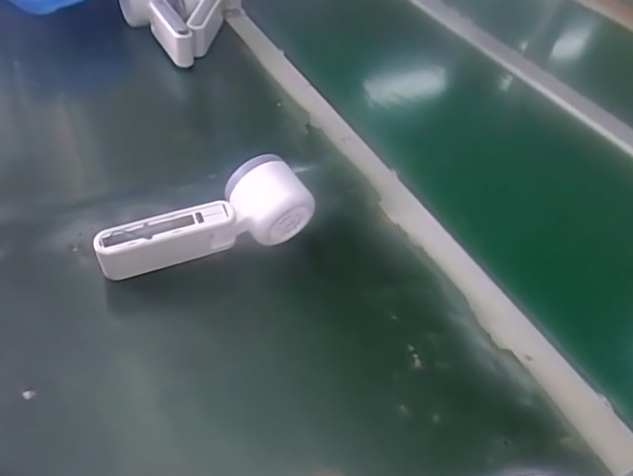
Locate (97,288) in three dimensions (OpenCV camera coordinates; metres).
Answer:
(-0.164, 0.038, 0.414)

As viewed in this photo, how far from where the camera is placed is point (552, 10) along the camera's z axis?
1.092 m

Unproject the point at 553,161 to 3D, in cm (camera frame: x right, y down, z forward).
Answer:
(53.1, -17.1, 123.5)

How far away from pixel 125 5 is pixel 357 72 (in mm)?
677

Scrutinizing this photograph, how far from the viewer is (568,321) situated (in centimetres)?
135.8

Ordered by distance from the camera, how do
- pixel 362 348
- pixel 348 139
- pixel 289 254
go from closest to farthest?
1. pixel 362 348
2. pixel 289 254
3. pixel 348 139

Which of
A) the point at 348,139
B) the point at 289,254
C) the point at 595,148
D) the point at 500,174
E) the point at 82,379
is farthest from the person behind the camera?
the point at 500,174

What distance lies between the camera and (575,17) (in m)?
1.092

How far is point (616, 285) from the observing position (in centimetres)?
131.0

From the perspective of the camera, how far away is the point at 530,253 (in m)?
1.344

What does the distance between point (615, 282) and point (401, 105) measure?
660mm

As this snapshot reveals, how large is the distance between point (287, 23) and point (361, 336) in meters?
0.762

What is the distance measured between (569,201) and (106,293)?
1.131 m

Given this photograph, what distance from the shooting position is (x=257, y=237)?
0.441 m

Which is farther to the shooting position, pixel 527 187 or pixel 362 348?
pixel 527 187

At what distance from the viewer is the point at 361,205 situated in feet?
1.624

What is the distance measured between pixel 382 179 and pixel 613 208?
90.4cm

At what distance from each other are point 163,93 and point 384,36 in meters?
0.687

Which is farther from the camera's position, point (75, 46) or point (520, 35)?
point (520, 35)

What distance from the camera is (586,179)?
122.5 cm

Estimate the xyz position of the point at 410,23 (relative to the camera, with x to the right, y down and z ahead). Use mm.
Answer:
(201, -457, 1179)

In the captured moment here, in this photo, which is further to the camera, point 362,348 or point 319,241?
point 319,241

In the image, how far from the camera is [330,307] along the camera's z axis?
42.0cm
